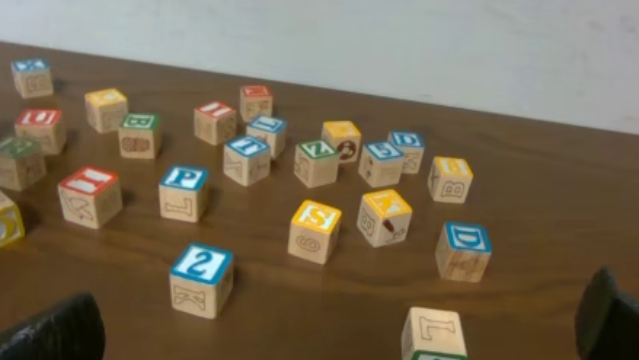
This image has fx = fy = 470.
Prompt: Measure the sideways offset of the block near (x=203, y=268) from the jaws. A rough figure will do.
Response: Left: 3 inches

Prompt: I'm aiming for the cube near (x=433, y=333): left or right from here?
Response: Right

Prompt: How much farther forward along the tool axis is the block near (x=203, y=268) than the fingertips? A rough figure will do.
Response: 6 inches

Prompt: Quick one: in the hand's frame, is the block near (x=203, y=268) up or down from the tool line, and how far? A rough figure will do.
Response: Down: 4 inches

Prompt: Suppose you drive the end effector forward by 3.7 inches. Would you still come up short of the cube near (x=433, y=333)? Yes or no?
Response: Yes

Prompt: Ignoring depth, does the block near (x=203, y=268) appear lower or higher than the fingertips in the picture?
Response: Higher

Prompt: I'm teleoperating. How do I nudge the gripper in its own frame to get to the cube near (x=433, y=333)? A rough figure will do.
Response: Right: 2 inches, down: 5 inches, forward: 5 inches

